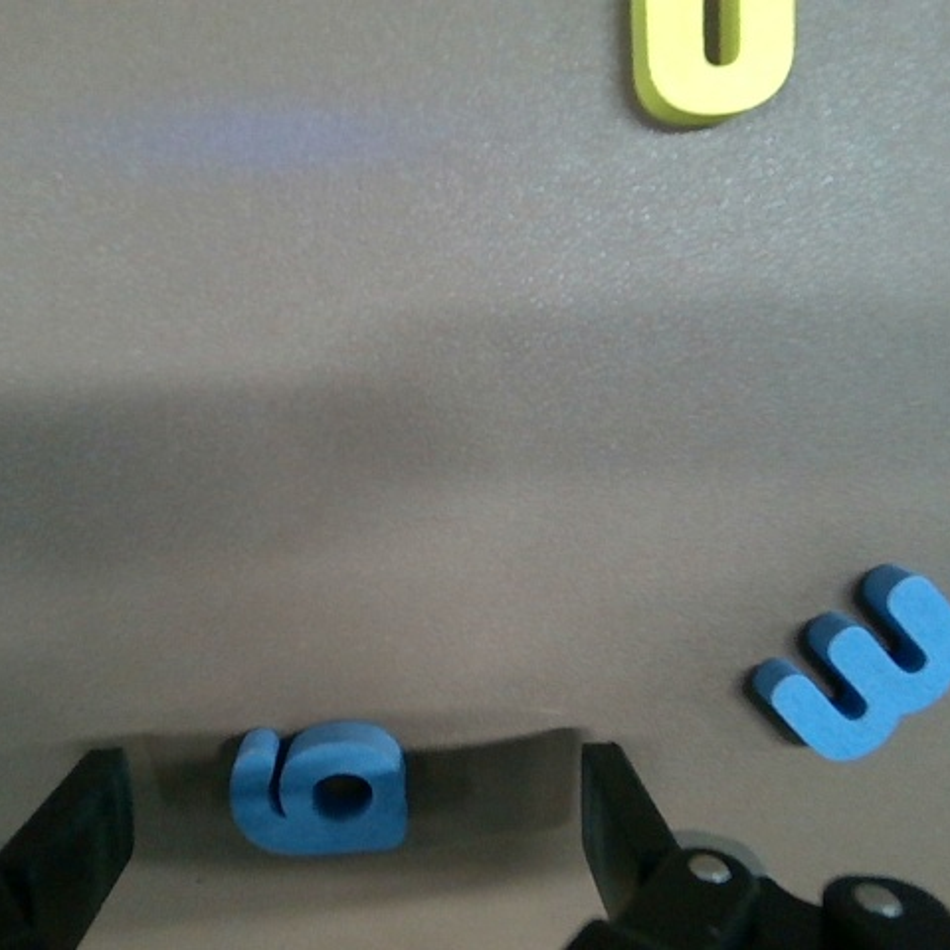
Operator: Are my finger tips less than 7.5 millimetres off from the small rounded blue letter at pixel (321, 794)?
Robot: No
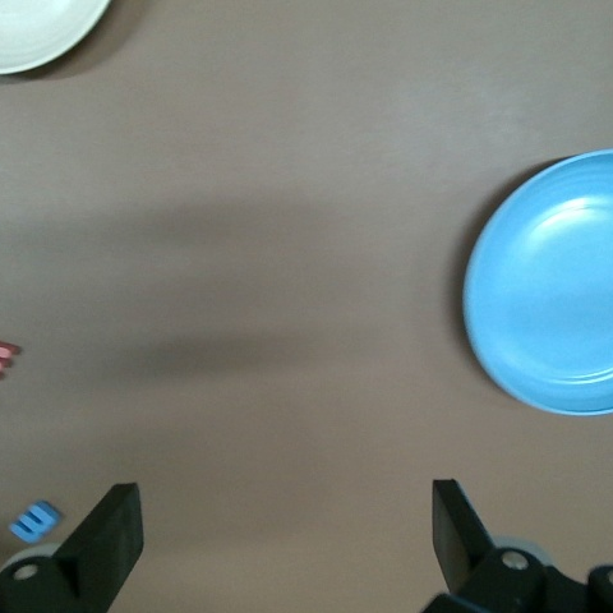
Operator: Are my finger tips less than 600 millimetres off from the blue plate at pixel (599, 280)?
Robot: Yes
